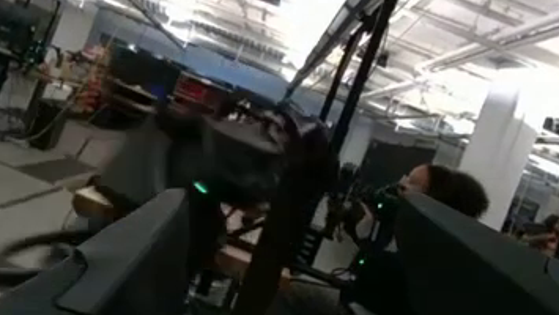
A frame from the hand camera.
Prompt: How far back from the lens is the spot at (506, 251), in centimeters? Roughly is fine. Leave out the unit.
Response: 8

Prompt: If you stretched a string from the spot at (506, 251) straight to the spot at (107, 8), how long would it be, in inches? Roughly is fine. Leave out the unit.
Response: 238

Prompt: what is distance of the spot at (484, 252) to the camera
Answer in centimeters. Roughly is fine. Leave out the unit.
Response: 8

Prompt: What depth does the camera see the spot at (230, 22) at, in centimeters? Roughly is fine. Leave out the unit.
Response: 555

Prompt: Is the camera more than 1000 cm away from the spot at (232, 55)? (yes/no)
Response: no

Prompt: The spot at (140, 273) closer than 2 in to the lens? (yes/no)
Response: no

